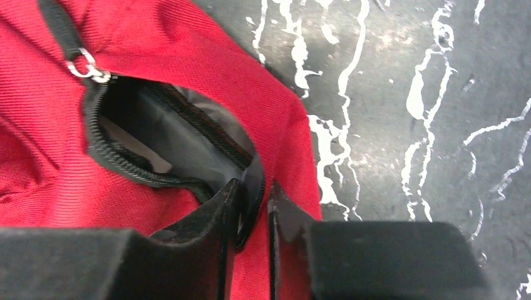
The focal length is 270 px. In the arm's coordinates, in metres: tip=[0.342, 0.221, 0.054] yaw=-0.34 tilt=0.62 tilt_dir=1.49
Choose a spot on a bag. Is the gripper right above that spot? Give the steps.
Bag: pixel (148, 115)
Where the gripper would land: (251, 184)
Offset right in the picture ~ -0.071 m
Offset up in the picture ~ 0.034 m
Picture right, in the arm's axes = (cos(yaw), sin(yaw)) = (cos(-0.34), sin(-0.34)) = (0.943, -0.333)
Picture up, in the arm's axes = (-sin(yaw), cos(yaw)) = (0.333, 0.943)
Move = offset right * picture right + offset up * picture up = -0.071 * (0.943, -0.333) + 0.034 * (0.333, 0.943) = (-0.056, 0.056) m
Target = tip + move = (0.342, 0.221) + (-0.056, 0.056) = (0.286, 0.277) m
Distance to move = sqrt((-0.056)**2 + 0.056**2) = 0.079 m
Lined up (within 0.02 m)? 0.079 >= 0.02, so no
